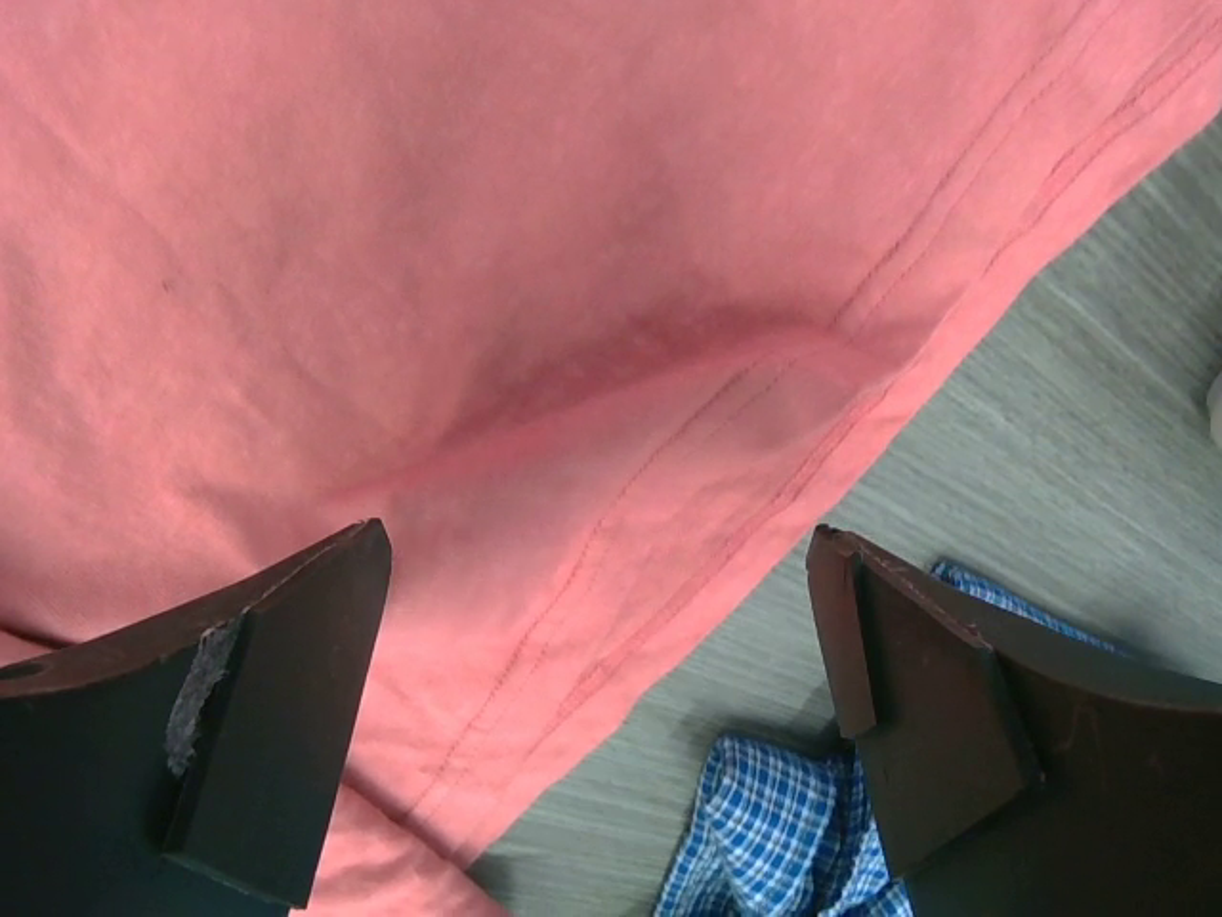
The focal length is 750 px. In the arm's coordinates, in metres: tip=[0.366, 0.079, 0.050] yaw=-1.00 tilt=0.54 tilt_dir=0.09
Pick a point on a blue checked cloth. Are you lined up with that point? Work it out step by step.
Blue checked cloth: pixel (783, 835)
Where the gripper would land: (566, 483)
Error right in the picture ≈ 0.056 m
Error up in the picture ≈ -0.109 m
Picture right, in the arm's axes = (cos(yaw), sin(yaw)) = (cos(-1.00), sin(-1.00)) = (0.540, -0.841)
Picture up, in the arm's axes = (-sin(yaw), cos(yaw)) = (0.841, 0.540)
Move = error right × picture right + error up × picture up = 0.056 × (0.540, -0.841) + (-0.109) × (0.841, 0.540) = (-0.061, -0.106) m
Target = tip + move = (0.366, 0.079) + (-0.061, -0.106) = (0.305, -0.027) m
Distance to move = √((-0.061)² + (-0.106)²) = 0.122 m
Lined up (within 0.02 m)? 0.122 ≥ 0.02, so no
